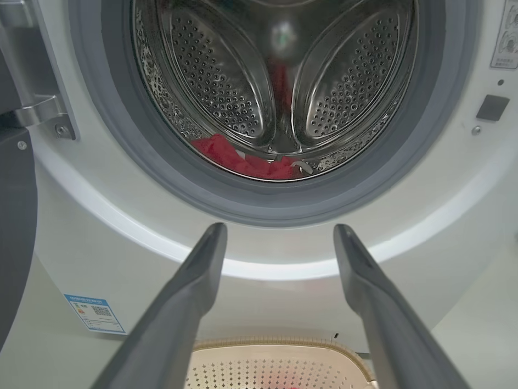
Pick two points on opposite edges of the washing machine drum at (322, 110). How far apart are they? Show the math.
Physical span: about 32.1 cm
Edges: (99, 110), (451, 110)
Span in the image = 451 - 99 = 352 px
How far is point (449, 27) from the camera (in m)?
0.196
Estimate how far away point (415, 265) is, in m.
0.339
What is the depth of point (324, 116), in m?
0.616
